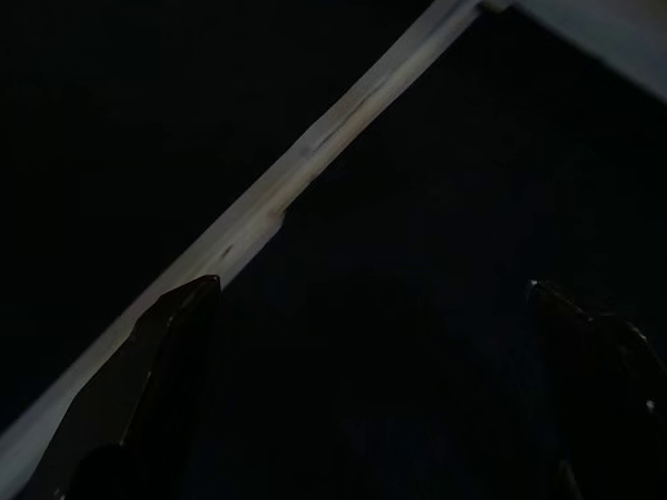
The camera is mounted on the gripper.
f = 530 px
The range from the camera to the spot at (77, 398) is 3.0 inches.
Seen from the camera, the spot at (587, 315) lies at a depth of 3.6 inches.
Looking through the camera, the spot at (67, 416) is about 2.9 inches away.
